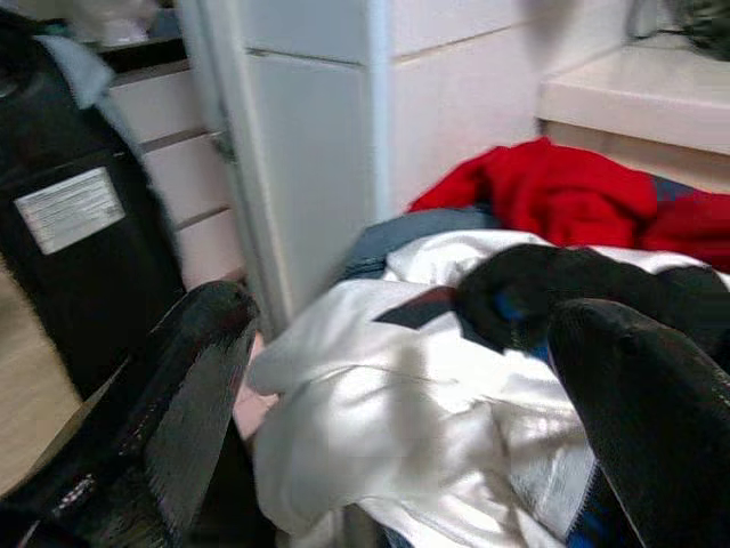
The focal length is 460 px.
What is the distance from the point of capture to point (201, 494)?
7.6 cm

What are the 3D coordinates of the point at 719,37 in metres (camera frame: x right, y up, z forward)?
(0.366, 0.237, 0.472)

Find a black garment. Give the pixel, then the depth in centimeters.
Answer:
[546,285], 20.2 centimeters

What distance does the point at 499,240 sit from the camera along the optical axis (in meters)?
0.25

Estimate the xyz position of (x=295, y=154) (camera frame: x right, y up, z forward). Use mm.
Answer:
(-50, 85, 347)

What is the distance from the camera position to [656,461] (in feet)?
0.23

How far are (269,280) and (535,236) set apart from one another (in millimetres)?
281

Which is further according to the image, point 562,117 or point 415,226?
point 562,117

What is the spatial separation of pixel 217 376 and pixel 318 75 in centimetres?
25.4

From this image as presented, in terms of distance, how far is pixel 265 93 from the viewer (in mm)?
338

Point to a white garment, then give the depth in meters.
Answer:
(376, 400), 0.202 meters

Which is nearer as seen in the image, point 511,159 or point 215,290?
point 215,290

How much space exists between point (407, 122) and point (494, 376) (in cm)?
17.4

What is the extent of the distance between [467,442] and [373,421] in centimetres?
3.9

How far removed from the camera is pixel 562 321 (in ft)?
0.32

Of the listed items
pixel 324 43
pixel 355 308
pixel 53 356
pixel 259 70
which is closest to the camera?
pixel 355 308

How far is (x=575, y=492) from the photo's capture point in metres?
0.15

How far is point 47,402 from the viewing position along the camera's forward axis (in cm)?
39.0

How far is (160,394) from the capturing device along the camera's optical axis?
0.06 m
